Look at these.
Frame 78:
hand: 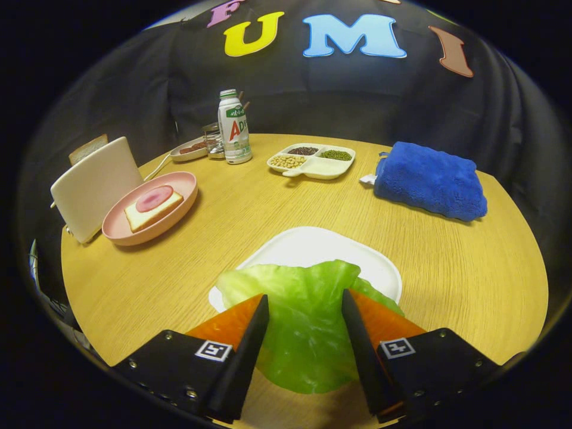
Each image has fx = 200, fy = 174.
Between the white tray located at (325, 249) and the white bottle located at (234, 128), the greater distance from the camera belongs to the white bottle.
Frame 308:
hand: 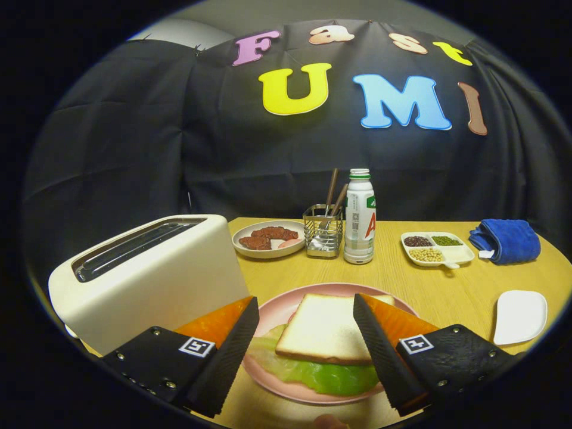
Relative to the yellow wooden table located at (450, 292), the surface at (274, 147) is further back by 54.8 centimetres.
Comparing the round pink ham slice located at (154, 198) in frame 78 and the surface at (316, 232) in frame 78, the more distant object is the round pink ham slice located at (154, 198) in frame 78.
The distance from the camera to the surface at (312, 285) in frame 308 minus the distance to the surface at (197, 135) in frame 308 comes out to -60.2 centimetres.
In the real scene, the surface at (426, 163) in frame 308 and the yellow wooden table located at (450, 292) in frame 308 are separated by 55.8 centimetres, point to point.
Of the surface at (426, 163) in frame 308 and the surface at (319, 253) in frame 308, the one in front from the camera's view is the surface at (319, 253) in frame 308.
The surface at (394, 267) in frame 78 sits 17.1 centimetres from the camera.
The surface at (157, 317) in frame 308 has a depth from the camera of 10.4 centimetres.
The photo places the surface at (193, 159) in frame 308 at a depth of 91.0 centimetres.
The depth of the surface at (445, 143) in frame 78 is 44.4 centimetres.
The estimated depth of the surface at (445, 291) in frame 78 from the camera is 14.0 centimetres.
